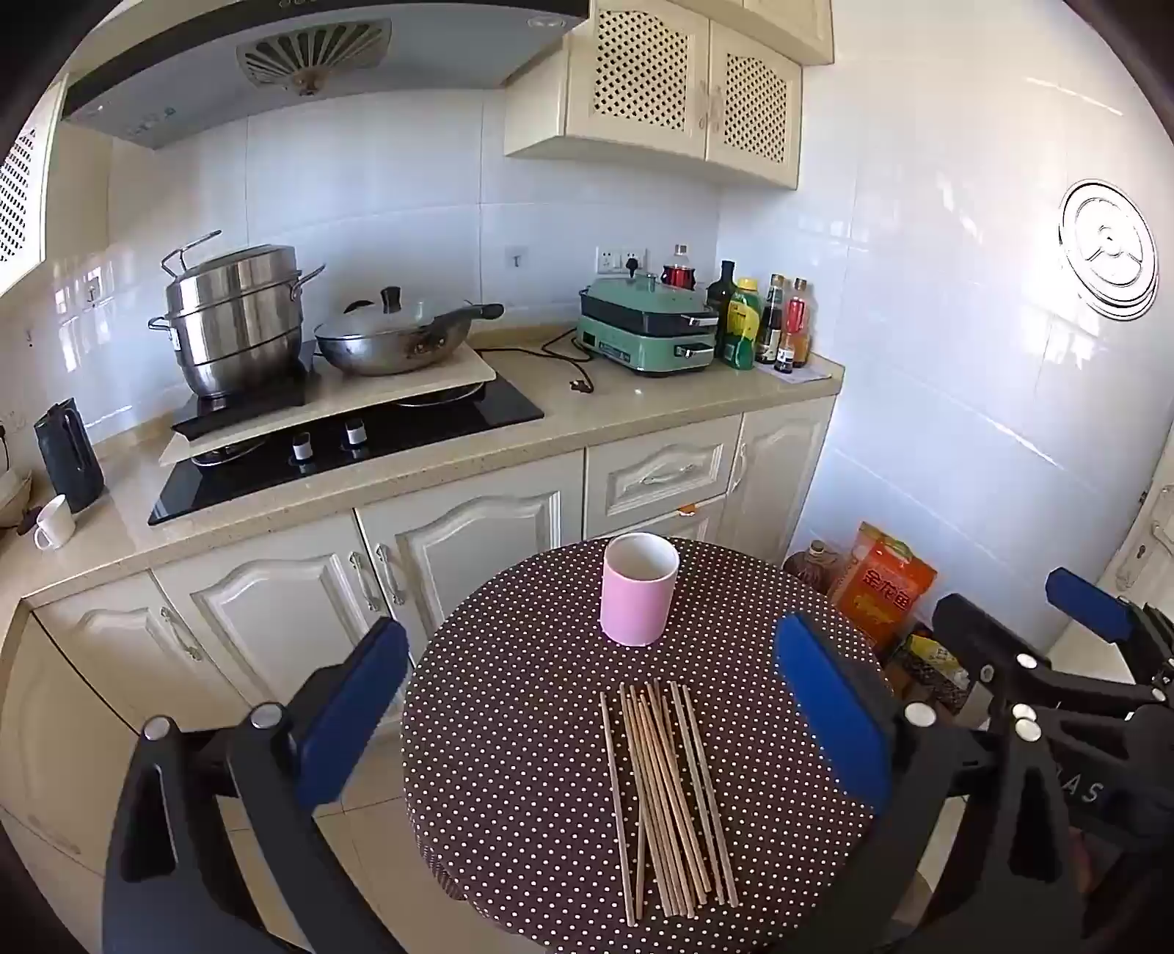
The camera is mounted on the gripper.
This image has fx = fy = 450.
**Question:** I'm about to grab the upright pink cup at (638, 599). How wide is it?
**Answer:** 0.075 m

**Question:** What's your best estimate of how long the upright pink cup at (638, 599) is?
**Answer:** 0.132 m

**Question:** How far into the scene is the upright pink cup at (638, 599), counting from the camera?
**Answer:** 0.455 m

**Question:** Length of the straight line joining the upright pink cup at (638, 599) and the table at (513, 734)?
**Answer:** 0.190 m

